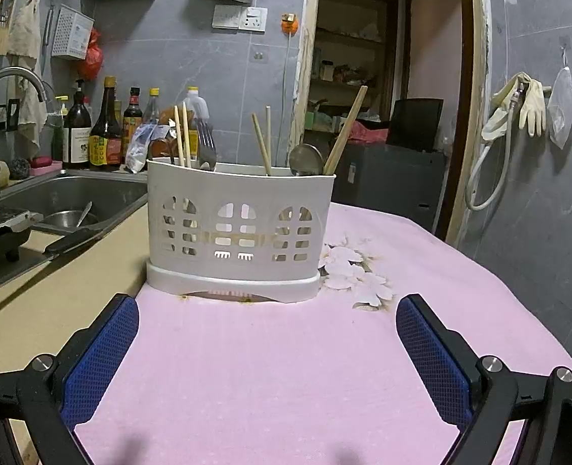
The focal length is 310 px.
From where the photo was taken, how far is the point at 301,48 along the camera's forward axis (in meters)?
0.86

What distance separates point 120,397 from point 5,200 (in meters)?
0.58

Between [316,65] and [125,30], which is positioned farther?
[316,65]

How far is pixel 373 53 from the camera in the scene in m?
2.02

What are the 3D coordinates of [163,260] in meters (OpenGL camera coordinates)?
(-0.120, -0.029, -0.287)

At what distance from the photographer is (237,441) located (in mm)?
150

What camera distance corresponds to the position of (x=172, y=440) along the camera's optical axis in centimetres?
14.0

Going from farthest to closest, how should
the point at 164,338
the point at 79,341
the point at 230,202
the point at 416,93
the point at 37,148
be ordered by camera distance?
the point at 416,93 > the point at 37,148 > the point at 230,202 > the point at 164,338 > the point at 79,341

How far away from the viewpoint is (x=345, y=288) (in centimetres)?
34.3

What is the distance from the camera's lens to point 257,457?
0.462ft

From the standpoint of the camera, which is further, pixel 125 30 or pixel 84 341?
pixel 125 30

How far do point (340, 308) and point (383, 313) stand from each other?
0.05 m

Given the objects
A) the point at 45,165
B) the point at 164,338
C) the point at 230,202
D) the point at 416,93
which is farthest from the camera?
the point at 416,93

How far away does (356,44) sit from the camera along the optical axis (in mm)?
1992

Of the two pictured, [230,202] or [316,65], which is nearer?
[230,202]

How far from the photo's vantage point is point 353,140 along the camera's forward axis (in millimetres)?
1874

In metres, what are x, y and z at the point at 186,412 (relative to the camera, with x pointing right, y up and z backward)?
(-0.060, -0.114, -0.162)

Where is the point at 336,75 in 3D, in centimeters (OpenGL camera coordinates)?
(39.3, 114.4, -205.5)

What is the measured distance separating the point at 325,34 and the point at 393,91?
65.9 cm

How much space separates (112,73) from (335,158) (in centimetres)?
92.3

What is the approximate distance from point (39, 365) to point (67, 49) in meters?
0.93

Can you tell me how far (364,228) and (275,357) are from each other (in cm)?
38.4

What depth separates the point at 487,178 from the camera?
1015 mm
